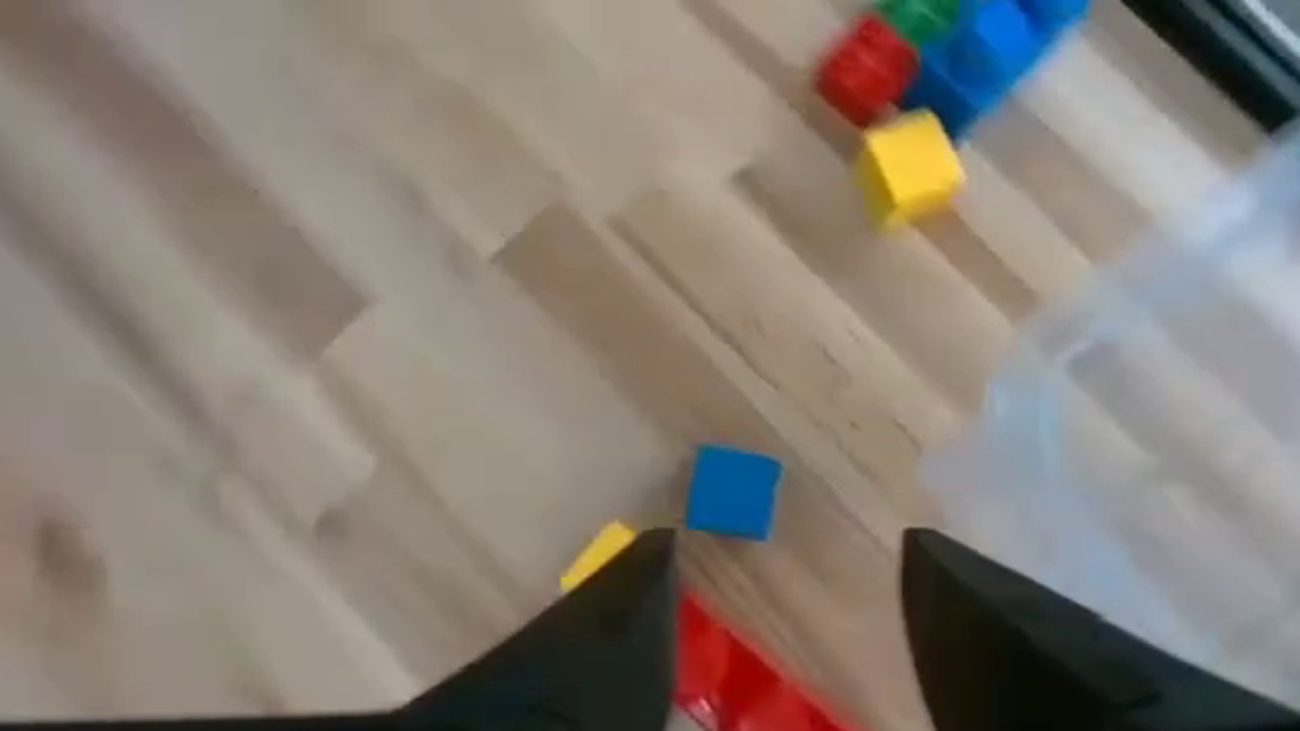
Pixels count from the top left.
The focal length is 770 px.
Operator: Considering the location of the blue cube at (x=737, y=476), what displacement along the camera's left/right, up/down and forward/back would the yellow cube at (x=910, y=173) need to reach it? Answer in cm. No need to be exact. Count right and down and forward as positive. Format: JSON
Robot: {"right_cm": -7, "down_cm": 11, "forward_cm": -2}
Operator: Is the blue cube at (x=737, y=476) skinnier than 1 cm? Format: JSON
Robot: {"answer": false}
